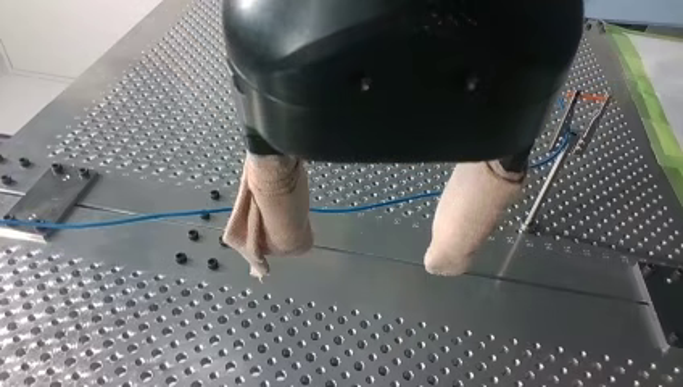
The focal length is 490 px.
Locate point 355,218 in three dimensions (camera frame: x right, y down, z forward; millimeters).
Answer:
(9, 10, 520)

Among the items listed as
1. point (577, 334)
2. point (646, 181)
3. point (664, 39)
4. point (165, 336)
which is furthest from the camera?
point (664, 39)

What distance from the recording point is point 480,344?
0.425 meters

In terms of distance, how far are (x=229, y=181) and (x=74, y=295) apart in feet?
0.630

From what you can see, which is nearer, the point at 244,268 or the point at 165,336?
the point at 165,336

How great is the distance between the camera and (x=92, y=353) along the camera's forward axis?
0.386 metres

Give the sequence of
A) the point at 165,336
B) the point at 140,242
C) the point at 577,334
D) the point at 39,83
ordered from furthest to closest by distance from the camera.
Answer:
the point at 39,83, the point at 140,242, the point at 577,334, the point at 165,336

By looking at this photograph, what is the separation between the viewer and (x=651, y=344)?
0.439 metres

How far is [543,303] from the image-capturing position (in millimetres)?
461

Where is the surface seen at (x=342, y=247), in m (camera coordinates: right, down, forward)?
(-0.005, 0.039, 0.488)

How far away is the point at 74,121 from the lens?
59.6cm

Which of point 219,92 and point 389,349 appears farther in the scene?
point 219,92

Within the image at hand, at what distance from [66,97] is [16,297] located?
1.032 ft

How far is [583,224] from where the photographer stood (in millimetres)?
544

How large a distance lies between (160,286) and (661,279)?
482 millimetres

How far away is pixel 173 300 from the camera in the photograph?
0.429 m

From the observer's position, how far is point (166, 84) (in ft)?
2.213

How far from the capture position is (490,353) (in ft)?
1.367

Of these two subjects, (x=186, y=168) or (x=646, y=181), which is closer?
(x=186, y=168)

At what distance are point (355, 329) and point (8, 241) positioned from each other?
0.332 meters

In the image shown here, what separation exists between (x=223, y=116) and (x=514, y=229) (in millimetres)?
383

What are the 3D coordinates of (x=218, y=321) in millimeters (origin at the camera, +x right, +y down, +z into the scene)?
(-109, 95, 415)

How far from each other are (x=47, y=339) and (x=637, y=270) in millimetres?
546
